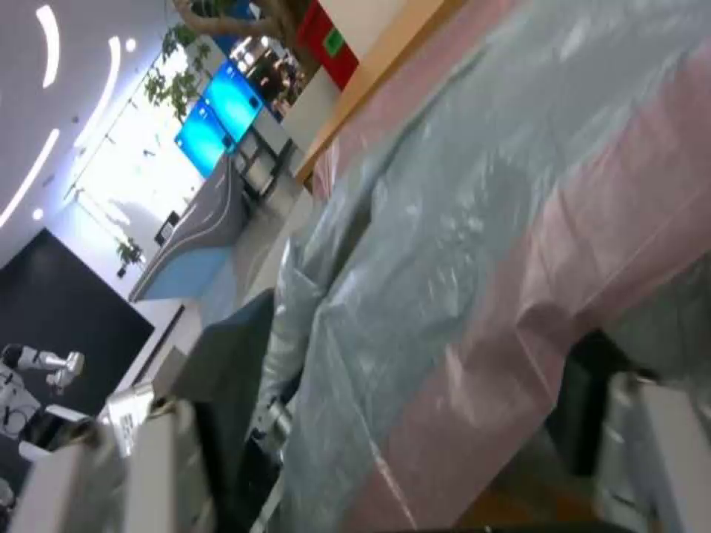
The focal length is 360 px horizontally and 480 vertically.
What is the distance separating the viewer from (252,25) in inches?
48.26

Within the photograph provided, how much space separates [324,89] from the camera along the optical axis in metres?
1.10

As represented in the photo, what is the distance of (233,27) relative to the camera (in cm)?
122.0

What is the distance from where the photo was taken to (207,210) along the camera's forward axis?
18.503ft

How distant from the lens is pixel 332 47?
93.6 cm

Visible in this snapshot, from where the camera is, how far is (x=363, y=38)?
2.468 ft

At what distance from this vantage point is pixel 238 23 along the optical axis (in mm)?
1217

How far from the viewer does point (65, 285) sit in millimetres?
5422
